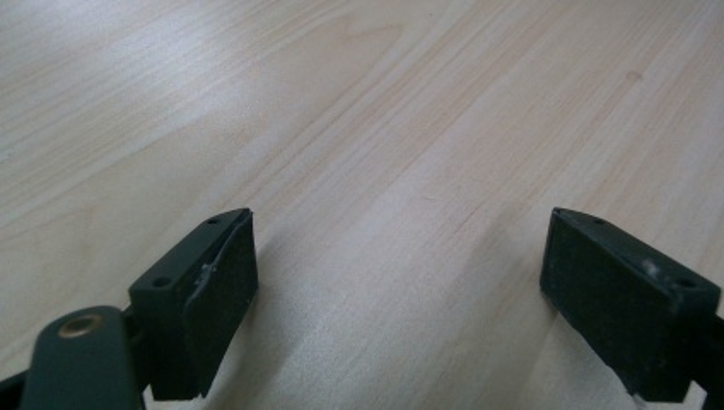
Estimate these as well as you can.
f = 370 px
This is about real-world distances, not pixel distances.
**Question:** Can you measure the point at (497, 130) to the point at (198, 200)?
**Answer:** It's about 104 millimeters.

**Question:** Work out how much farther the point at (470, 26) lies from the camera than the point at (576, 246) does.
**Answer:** Around 82 millimeters deeper.

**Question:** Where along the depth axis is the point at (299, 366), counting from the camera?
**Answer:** 94 millimeters, roughly.

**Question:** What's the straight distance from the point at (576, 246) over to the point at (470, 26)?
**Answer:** The distance is about 118 millimeters.

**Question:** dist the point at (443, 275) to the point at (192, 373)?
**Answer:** Best guess: 68 millimeters.

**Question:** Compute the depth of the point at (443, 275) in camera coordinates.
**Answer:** Approximately 106 millimeters.

